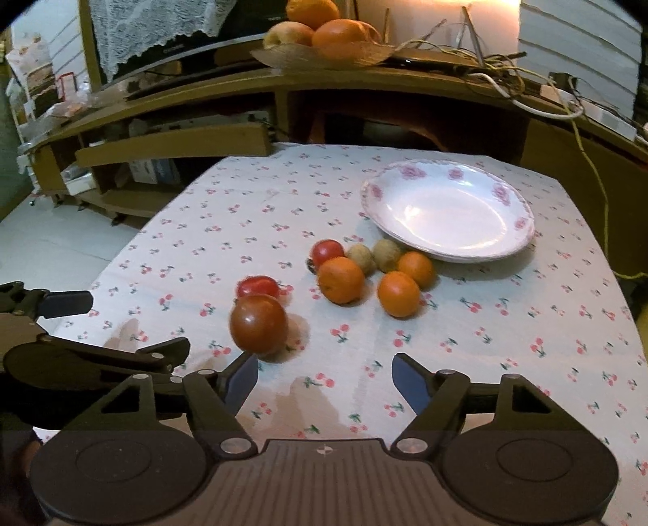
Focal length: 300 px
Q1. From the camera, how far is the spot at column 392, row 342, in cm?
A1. 20.8 cm

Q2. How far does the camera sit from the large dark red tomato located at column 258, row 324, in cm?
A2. 18.2 cm

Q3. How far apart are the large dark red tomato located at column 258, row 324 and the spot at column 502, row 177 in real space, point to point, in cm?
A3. 38.0 cm

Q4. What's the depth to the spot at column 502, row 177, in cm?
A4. 35.3 cm

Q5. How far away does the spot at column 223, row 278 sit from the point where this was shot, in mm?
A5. 261 mm

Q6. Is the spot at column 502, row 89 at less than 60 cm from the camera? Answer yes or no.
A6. yes

